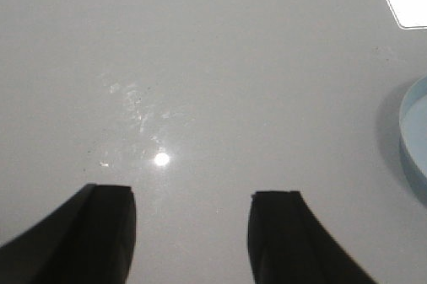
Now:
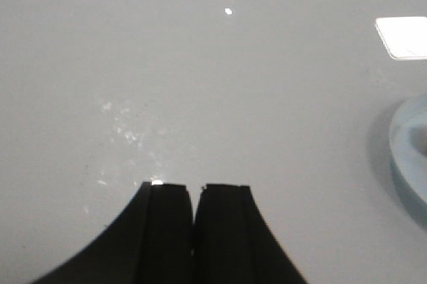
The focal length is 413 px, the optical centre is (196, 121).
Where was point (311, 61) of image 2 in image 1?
[319, 39]
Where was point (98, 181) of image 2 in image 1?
[100, 166]
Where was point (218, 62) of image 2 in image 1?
[223, 41]
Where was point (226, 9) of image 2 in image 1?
out of view
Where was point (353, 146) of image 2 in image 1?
[361, 128]
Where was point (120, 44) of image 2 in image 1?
[120, 23]
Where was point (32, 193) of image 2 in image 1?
[35, 180]
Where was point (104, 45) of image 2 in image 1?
[104, 24]
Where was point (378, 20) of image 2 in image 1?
out of view
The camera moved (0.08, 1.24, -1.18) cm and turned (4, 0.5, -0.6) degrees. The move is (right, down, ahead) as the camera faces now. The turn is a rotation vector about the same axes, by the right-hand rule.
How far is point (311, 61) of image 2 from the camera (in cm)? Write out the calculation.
Same point in image 1: (319, 39)
Lens distortion: small
With the camera's turn undone = (319, 39) rotated by (-4, -0.5, 0.6) degrees = (314, 70)
Disparity in y = 70 - 61 = 9 px, too small to triangulate
Depth by eye ≈ 52.0 cm
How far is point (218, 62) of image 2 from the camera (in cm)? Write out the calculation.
Same point in image 1: (223, 41)
Lens distortion: small
With the camera's turn undone = (223, 41) rotated by (-4, -0.5, 0.6) degrees = (220, 71)
Disparity in y = 71 - 62 = 9 px, too small to triangulate
Depth by eye ≈ 52.0 cm
